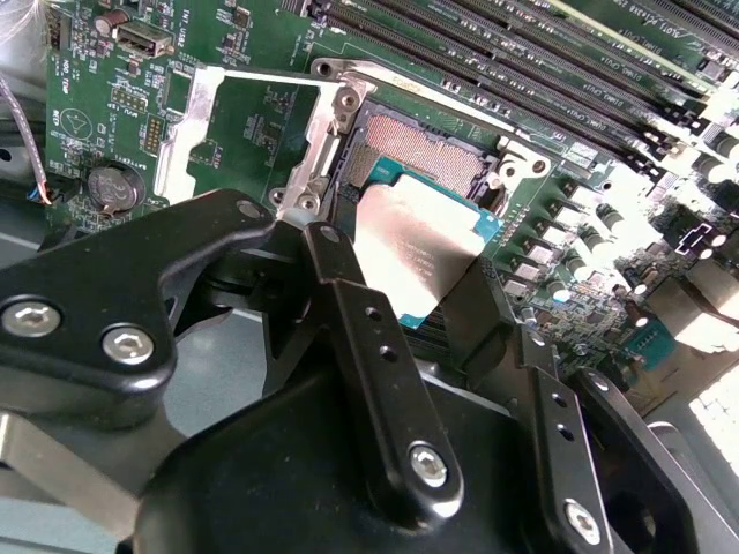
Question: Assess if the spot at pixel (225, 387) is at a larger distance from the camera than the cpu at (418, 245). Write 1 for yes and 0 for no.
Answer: 1

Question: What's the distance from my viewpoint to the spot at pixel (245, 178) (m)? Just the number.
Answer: 0.194

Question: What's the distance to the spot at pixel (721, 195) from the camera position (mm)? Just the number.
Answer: 192

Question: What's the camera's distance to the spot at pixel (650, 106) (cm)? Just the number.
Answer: 16.9

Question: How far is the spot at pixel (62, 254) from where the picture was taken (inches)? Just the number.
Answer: 2.8

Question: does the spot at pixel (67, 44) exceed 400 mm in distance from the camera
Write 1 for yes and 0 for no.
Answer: 0

